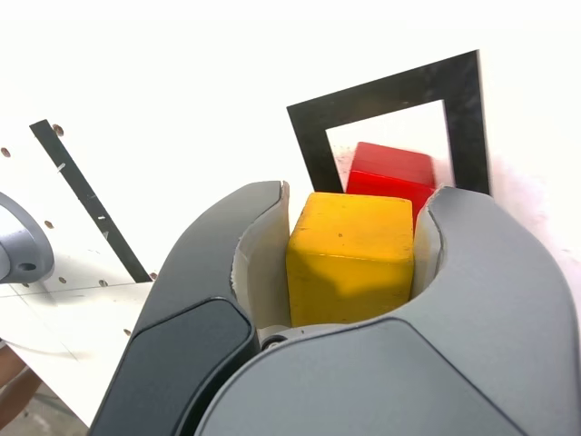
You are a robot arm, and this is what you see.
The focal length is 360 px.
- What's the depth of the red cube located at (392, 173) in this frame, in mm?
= 168
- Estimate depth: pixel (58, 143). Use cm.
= 25.6
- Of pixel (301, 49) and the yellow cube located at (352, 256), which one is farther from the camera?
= pixel (301, 49)
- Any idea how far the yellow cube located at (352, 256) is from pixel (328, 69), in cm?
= 11.9
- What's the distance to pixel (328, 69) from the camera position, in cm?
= 18.3
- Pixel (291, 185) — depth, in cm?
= 22.4
